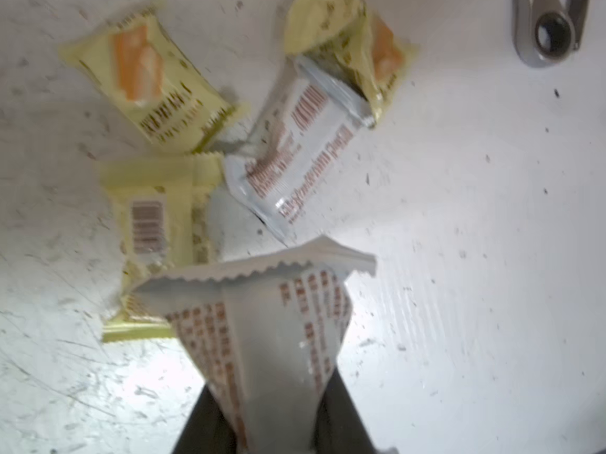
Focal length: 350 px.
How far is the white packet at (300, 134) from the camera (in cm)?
16.8
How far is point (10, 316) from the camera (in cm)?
16.5
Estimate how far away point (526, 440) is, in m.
0.215
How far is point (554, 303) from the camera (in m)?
0.218
